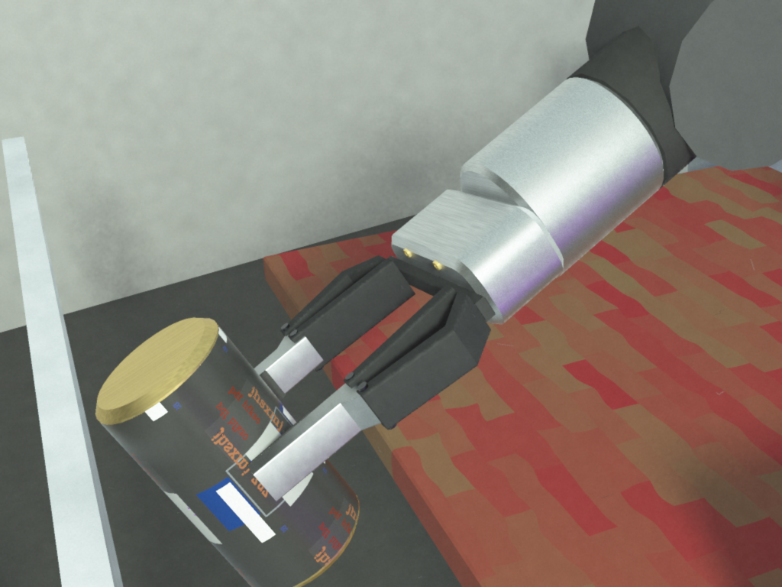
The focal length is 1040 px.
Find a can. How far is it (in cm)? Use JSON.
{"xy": [209, 446], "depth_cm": 44.1}
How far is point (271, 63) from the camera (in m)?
2.978
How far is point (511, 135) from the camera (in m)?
0.501
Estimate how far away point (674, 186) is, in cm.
123.0
